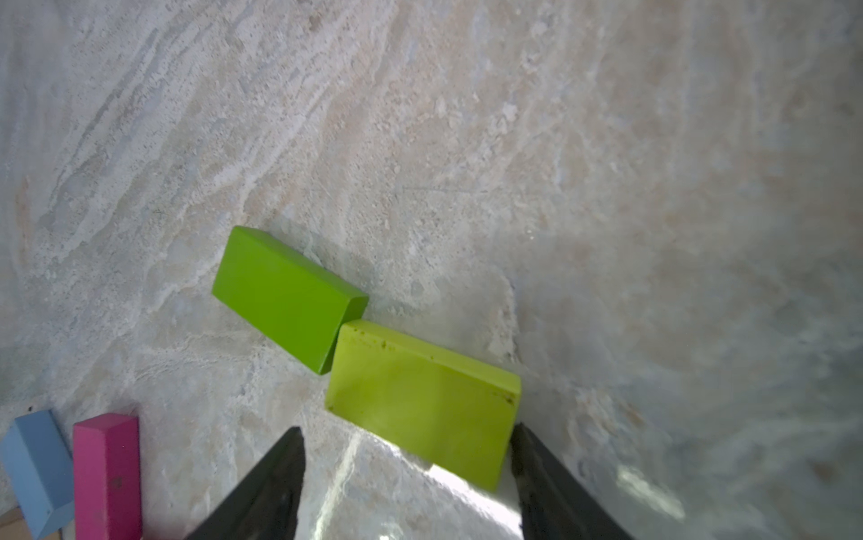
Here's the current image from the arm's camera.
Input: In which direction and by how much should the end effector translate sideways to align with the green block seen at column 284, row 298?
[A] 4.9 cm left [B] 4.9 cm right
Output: A
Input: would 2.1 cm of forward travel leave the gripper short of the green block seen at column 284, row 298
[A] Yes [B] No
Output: A
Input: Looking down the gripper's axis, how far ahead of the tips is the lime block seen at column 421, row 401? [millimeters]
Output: 5 mm.
